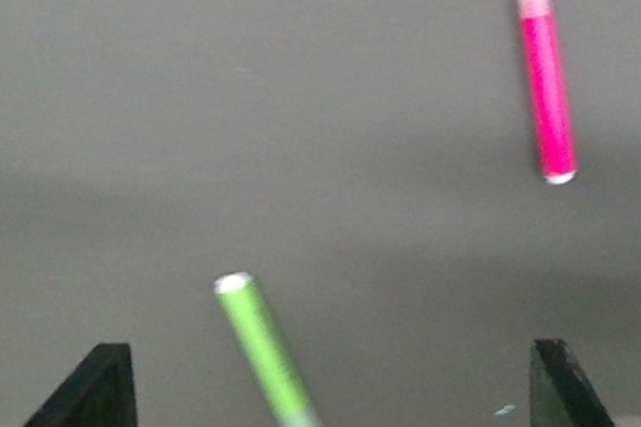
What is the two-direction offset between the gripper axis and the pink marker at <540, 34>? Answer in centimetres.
9.9 to the right, 9.4 up
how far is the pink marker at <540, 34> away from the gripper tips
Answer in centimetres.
26.2
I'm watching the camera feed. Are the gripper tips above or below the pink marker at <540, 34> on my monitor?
below
